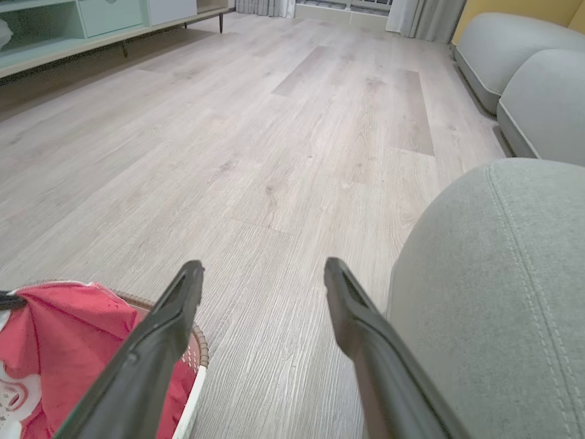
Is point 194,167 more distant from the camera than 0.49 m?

yes

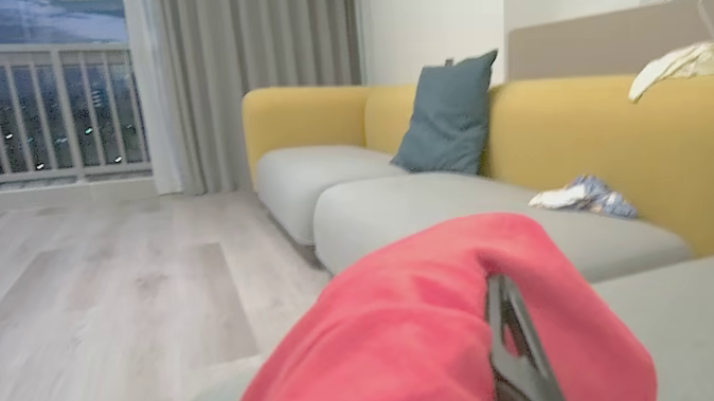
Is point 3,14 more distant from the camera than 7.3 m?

no

